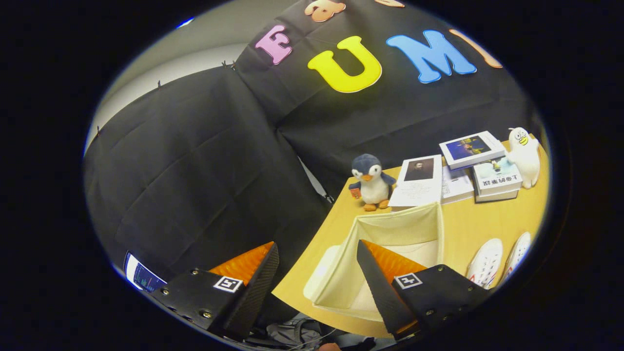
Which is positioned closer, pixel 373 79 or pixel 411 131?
pixel 373 79

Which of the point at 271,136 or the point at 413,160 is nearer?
the point at 413,160

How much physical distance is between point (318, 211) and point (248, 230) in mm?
546

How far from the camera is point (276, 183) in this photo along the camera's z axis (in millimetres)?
953

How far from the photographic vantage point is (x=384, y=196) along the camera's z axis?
540 millimetres

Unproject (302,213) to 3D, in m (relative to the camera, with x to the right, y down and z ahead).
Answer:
(-0.095, 0.245, 1.062)

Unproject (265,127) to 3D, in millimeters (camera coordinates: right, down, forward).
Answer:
(-319, -393, 922)

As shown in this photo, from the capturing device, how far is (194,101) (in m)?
0.565

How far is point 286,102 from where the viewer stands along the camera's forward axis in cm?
86.2

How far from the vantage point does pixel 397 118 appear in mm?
653

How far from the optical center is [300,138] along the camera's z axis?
101.5 cm

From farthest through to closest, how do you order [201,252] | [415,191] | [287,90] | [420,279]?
[287,90] → [201,252] → [415,191] → [420,279]

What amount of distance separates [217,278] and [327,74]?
0.898 m

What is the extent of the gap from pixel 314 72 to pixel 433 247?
0.973 meters

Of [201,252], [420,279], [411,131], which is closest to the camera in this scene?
[420,279]

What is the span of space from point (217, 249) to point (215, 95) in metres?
0.967

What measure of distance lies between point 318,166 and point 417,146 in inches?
26.52

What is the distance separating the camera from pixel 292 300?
0.402 metres

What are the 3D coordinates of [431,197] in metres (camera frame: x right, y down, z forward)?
(0.330, 0.051, 0.374)

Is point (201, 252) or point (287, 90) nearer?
point (201, 252)

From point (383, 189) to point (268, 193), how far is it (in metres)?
0.635

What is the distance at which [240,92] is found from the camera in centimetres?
79.0

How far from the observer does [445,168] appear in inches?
18.09
